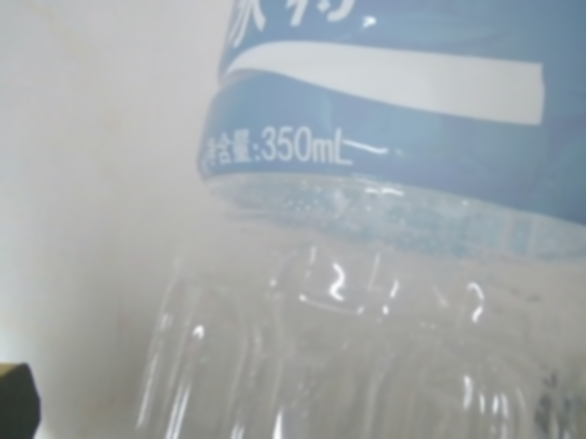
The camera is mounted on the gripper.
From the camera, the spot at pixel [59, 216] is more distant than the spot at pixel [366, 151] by 49 mm.
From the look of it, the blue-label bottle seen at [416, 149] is 61 mm from the camera.
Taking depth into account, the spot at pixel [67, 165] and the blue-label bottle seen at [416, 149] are 82 mm apart.
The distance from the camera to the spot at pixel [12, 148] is 112 mm.
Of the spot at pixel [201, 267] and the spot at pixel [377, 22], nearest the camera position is the spot at pixel [377, 22].
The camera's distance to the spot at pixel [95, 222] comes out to 113 mm.
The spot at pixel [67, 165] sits 113 mm from the camera.
